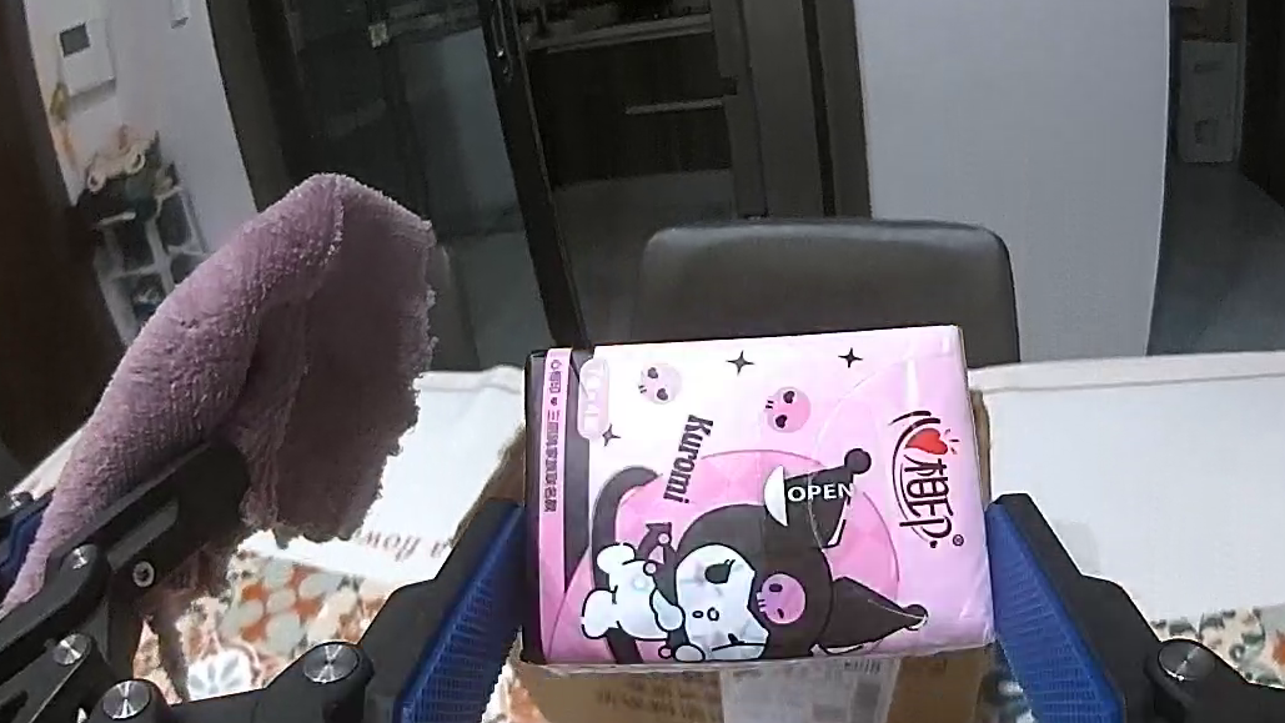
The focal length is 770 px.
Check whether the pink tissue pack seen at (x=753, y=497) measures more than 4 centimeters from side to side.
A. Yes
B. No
A. Yes
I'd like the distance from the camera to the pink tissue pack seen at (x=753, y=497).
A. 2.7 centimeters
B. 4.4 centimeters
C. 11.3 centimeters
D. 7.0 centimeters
C. 11.3 centimeters
